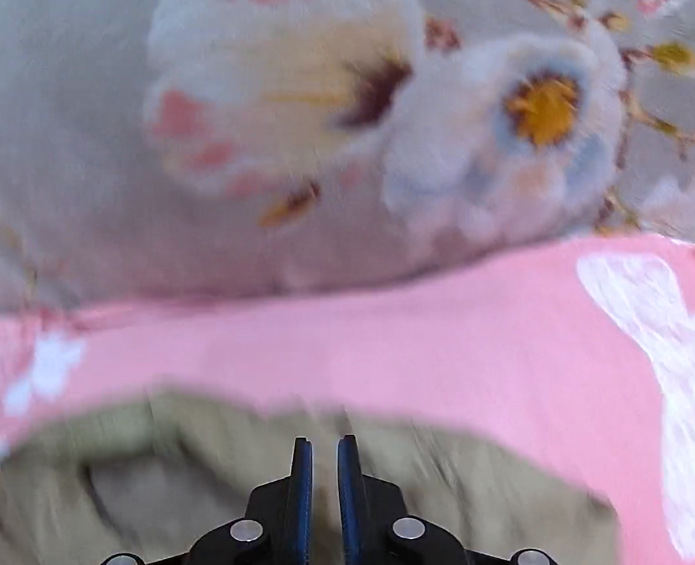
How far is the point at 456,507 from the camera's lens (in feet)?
0.517

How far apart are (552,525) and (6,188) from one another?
1.473 ft

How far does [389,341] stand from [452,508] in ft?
0.500

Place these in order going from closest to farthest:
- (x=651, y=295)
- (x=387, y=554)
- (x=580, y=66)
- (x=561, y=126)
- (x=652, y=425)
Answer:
1. (x=387, y=554)
2. (x=652, y=425)
3. (x=580, y=66)
4. (x=561, y=126)
5. (x=651, y=295)

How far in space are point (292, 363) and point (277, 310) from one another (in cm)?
7.8

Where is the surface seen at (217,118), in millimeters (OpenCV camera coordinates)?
(-76, -103, 223)

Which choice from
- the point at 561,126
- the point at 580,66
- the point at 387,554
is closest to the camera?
the point at 387,554

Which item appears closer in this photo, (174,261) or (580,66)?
(580,66)

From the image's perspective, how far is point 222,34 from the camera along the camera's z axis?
18.6cm

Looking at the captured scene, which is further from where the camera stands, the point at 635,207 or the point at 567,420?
the point at 635,207

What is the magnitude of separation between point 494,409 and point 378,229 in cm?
15.7

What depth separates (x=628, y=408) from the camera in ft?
0.699

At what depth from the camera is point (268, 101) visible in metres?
0.219

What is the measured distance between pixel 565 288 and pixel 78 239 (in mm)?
427

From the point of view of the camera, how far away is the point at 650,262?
12.19 inches

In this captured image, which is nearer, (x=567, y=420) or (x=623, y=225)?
(x=567, y=420)

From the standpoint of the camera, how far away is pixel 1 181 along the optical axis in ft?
0.799

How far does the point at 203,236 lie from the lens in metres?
0.301

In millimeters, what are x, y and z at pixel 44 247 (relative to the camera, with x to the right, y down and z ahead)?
(-287, -47, 309)

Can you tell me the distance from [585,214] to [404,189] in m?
0.197

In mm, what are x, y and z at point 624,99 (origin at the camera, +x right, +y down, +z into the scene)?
(223, -159, 245)

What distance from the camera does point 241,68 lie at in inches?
7.96

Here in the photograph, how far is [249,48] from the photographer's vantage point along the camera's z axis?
0.194 metres
